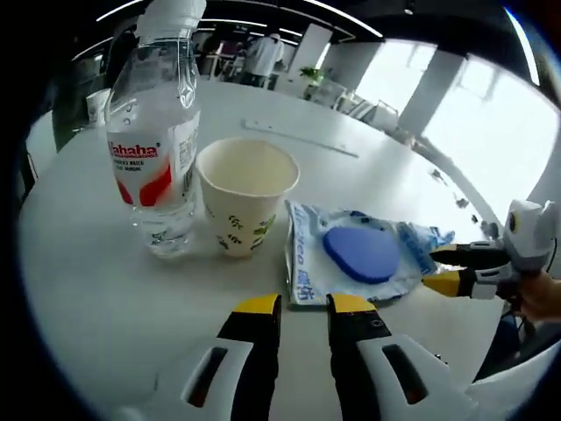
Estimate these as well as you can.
### Tell me whether the point at (418, 151) is closer to the camera than the paper cup located at (246, 196). Reply YES or NO.
NO

### i need the depth for the point at (371, 153)
about 54.1 centimeters

### What distance is the point at (261, 176) from the camera at?
about 14.5 centimeters

### Compute the depth of the point at (406, 106) in camera coordinates.
about 238.6 centimeters

### What's the distance to the point at (371, 96) from the camera position?
about 323.9 centimeters

### dist the point at (371, 153) to the paper cup located at (246, 196)?
about 55.1 centimeters

